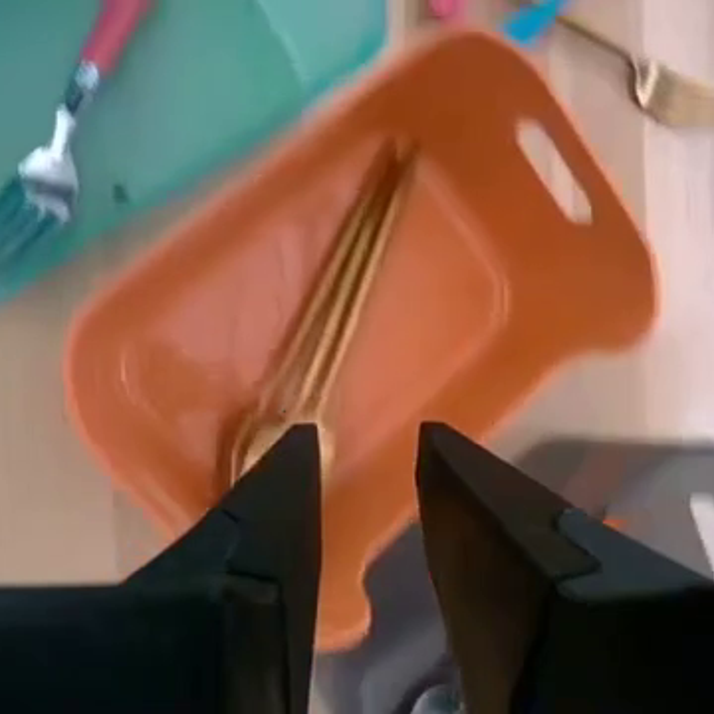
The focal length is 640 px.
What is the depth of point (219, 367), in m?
0.275
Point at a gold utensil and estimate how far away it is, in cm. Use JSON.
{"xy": [332, 328], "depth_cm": 28.1}
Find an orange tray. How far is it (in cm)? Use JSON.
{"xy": [461, 298], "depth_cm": 30.9}
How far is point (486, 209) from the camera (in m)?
0.296
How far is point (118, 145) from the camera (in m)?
0.264
